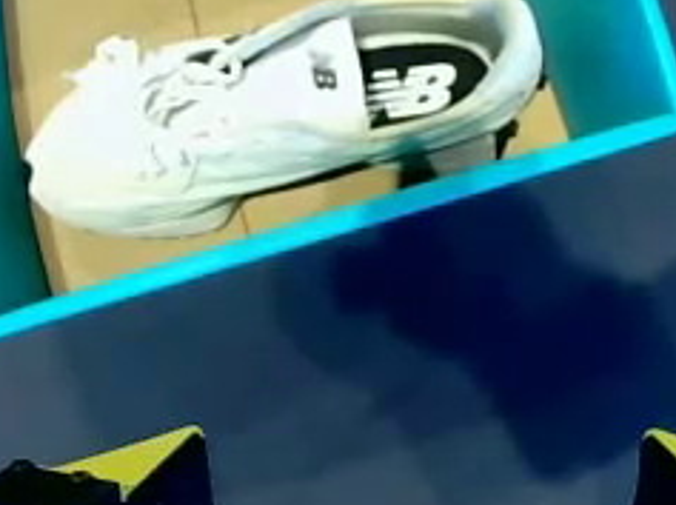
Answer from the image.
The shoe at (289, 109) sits 10.3 in from the camera.
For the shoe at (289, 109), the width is 3.0 in.
